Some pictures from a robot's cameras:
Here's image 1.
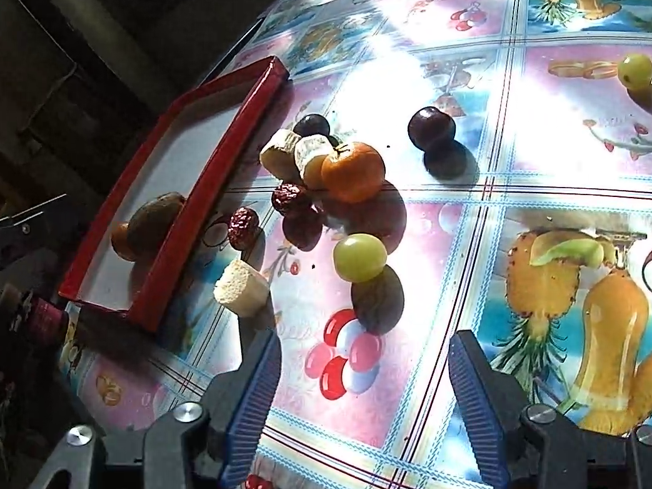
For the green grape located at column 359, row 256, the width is 1 inch.
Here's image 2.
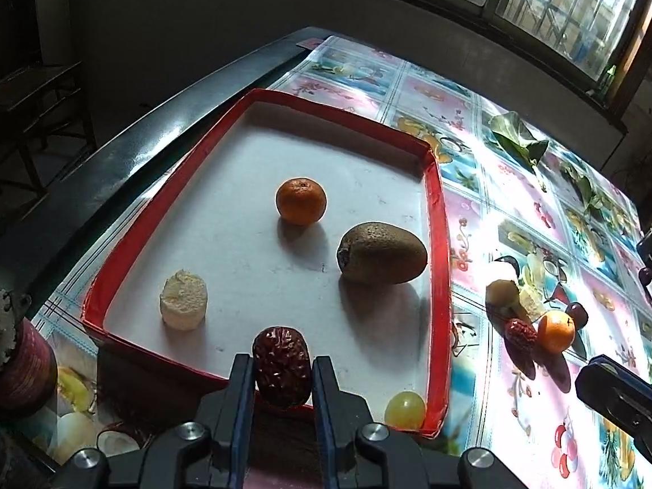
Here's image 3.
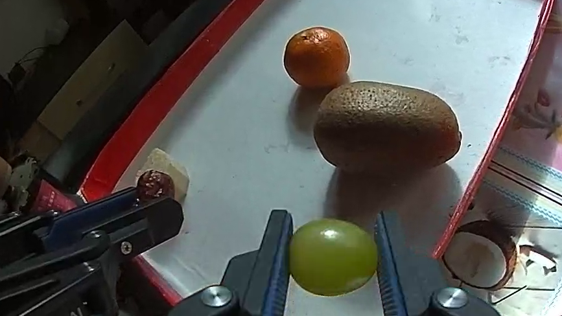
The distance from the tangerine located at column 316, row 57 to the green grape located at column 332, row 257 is 5 inches.
